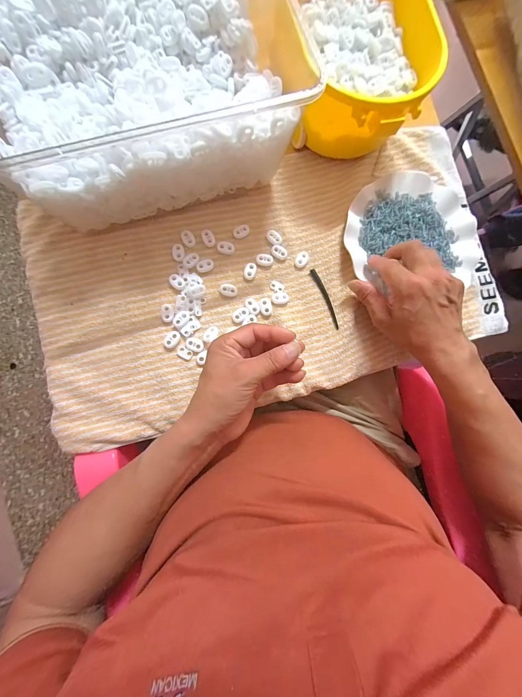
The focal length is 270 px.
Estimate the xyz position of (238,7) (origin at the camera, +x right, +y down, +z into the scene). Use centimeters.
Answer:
(-2.4, -36.6, 29.2)

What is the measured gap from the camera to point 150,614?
19.2 cm

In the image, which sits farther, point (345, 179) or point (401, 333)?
point (345, 179)

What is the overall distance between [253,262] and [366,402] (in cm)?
25.5

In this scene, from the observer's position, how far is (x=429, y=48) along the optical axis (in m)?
0.320

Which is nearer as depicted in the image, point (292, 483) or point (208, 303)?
point (292, 483)

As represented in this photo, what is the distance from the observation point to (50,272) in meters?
0.330

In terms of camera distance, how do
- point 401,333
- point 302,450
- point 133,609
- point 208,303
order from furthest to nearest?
1. point 208,303
2. point 401,333
3. point 302,450
4. point 133,609

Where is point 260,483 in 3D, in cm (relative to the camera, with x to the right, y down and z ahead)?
(-0.1, 12.6, 25.8)

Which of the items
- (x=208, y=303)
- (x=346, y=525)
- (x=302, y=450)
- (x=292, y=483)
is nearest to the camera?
(x=346, y=525)

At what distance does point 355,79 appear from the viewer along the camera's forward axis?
331mm

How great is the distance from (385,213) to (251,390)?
30.7cm

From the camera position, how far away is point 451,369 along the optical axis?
304 millimetres

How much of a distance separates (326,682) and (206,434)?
0.167m

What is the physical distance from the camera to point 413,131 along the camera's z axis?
0.411 meters

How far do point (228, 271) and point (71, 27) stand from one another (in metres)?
0.283

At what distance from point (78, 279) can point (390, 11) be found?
0.512 metres

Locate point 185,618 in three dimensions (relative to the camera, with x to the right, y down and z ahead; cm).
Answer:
(-5.2, 18.2, 18.6)

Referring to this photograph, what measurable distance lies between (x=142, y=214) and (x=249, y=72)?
0.662 ft

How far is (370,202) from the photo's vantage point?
371 millimetres

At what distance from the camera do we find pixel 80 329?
32.7cm

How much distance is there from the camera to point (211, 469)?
0.948 ft

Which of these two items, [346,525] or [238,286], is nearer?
[346,525]
